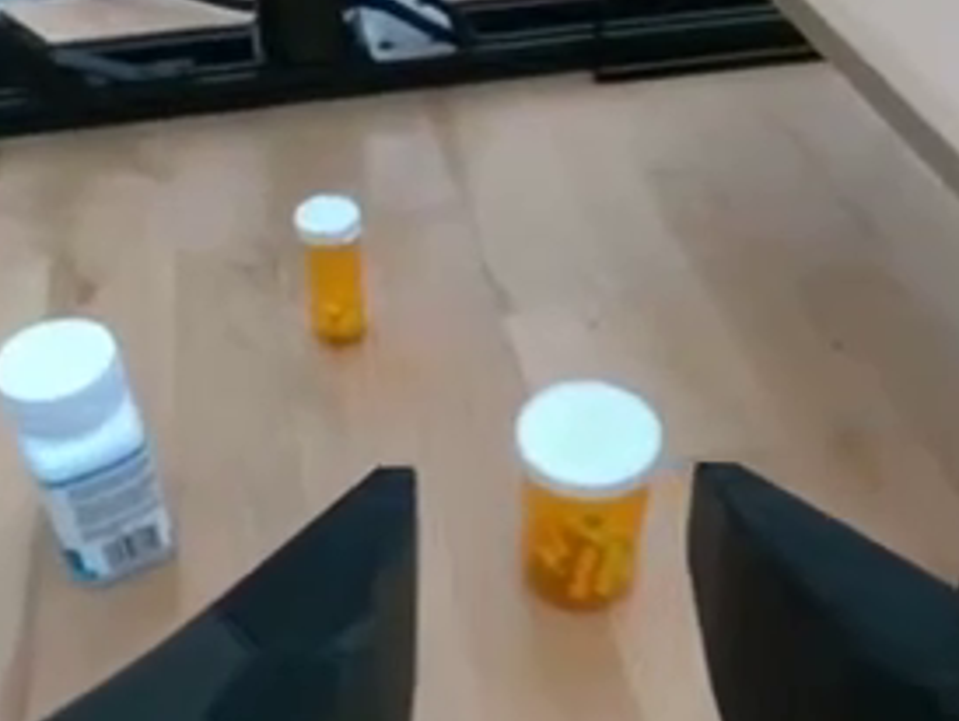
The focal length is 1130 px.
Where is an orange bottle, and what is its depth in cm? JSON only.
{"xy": [586, 491], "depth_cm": 33.5}
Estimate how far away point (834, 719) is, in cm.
7.5
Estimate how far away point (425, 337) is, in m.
0.485
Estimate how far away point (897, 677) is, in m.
0.066
